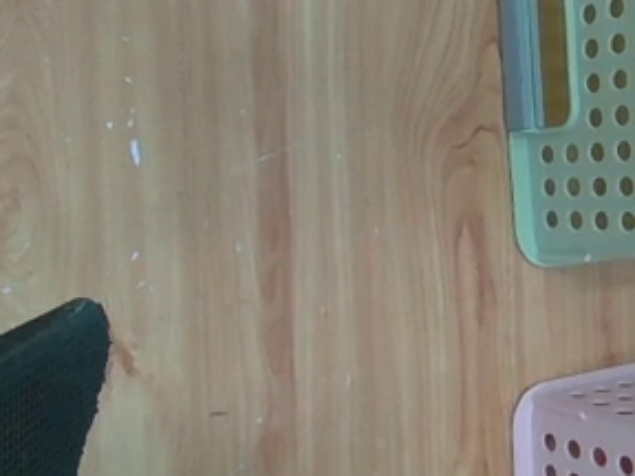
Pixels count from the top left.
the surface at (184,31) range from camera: 364 millimetres
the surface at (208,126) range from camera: 369 millimetres
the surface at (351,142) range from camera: 395 millimetres
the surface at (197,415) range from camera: 373 millimetres
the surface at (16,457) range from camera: 124 millimetres
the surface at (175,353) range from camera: 368 millimetres
